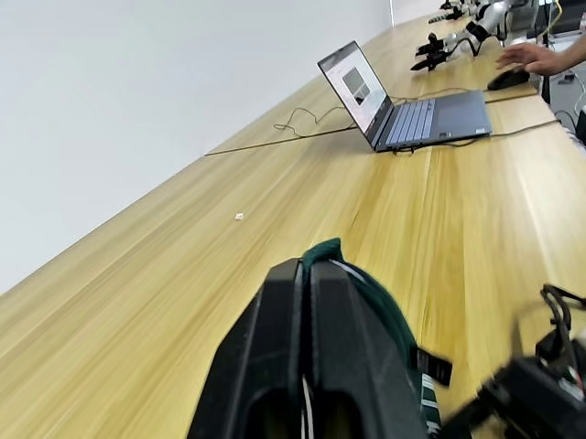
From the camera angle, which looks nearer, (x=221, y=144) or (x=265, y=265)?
(x=265, y=265)

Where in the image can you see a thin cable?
[295, 111]

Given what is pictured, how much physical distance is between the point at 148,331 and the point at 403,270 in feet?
1.134

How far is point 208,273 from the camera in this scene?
0.444 m

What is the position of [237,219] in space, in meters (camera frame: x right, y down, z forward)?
(-0.121, -0.036, 0.552)

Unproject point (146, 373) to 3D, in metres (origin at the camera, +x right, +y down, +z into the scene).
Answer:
(-0.178, 0.161, 0.327)

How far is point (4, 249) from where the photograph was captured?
0.573 metres

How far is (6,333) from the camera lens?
1.526 feet

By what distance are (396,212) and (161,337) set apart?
37.1 cm

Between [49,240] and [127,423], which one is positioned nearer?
[127,423]

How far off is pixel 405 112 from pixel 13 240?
0.937 m

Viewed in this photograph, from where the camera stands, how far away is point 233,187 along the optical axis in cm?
69.0

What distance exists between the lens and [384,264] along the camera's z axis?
0.346 metres

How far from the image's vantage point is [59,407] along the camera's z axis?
12.61 inches

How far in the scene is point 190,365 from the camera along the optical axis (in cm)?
32.0

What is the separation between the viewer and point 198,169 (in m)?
0.887

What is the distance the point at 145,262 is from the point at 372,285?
0.528 metres

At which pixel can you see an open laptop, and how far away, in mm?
(412, 110), 683 mm

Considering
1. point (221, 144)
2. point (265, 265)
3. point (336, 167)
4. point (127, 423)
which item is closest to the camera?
point (127, 423)
